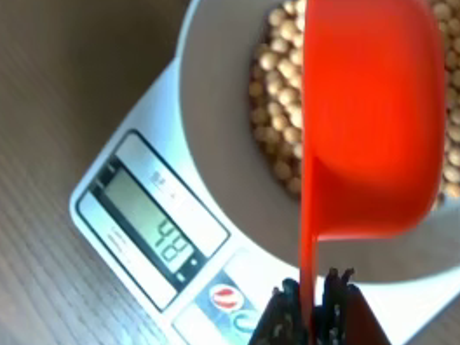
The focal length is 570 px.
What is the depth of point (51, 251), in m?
0.294
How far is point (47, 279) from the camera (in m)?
0.295
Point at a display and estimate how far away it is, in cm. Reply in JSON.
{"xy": [159, 232], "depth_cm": 25.5}
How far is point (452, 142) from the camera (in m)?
0.193
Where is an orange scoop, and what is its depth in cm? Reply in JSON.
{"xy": [384, 96], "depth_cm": 10.0}
